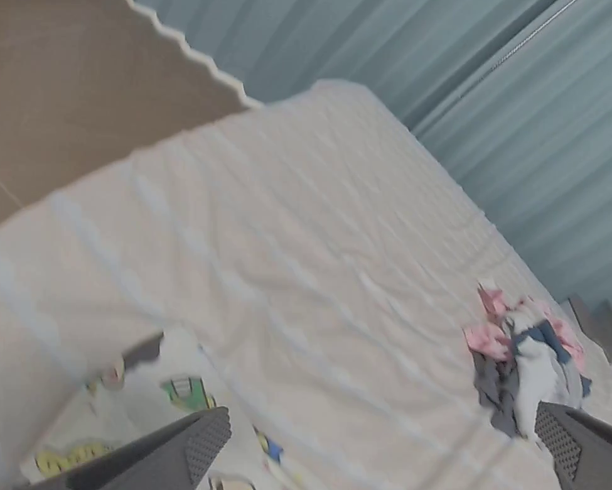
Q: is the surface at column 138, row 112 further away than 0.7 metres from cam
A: Yes
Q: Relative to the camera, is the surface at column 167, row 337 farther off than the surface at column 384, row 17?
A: No
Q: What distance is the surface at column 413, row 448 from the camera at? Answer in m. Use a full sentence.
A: The distance between the lens and the surface at column 413, row 448 is 0.302 metres.
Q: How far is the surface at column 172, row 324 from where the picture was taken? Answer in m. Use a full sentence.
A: In this image, the depth of the surface at column 172, row 324 is roughly 0.256 metres.
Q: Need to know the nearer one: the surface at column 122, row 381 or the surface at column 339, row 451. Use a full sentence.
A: In this photo, of the surface at column 122, row 381 and the surface at column 339, row 451, the one closer to the camera is the surface at column 122, row 381.
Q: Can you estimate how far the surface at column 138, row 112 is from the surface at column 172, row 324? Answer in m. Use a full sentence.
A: The real-world distance between the surface at column 172, row 324 and the surface at column 138, row 112 is approximately 0.986 metres.
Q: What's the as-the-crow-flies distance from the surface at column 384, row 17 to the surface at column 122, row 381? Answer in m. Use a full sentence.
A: From the surface at column 384, row 17 to the surface at column 122, row 381 it is 1.344 metres.
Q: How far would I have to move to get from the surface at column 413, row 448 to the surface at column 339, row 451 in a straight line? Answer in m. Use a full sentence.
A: distance from the surface at column 413, row 448 to the surface at column 339, row 451 is roughly 0.101 metres
